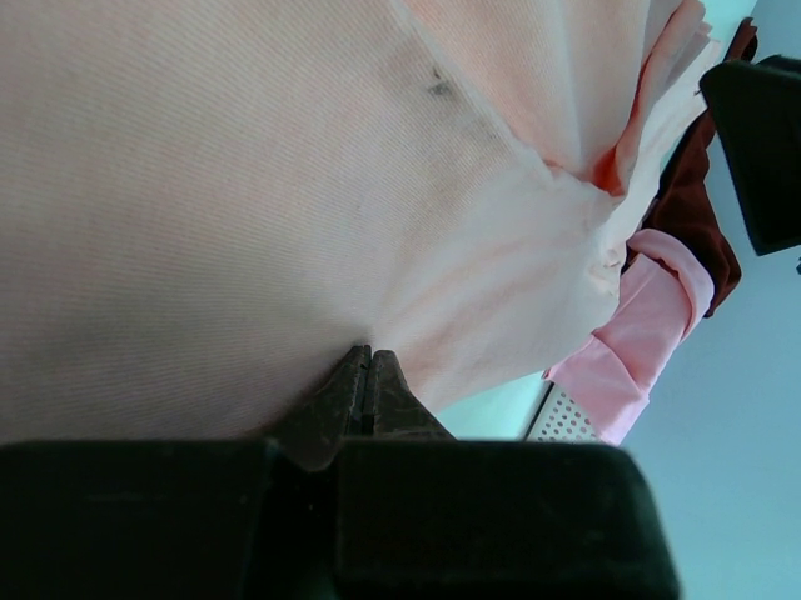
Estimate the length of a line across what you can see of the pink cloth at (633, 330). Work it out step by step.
Actual size ≈ 19.3 cm
Endpoints: (585, 409), (685, 248)
Size in the image = √((685 − 585)² + (409 − 248)²) = 190 px
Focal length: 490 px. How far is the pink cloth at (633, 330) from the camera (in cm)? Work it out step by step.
Depth = focal length × actual size / size in the image = 490 × 19.3 / 190 = 49.8 cm
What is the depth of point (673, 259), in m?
0.487
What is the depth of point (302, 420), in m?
0.089
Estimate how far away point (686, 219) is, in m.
0.543
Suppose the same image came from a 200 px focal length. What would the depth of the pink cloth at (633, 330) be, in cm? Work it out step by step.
Depth = focal length × actual size / size in the image = 200 × 19.3 / 190 = 20.3 cm
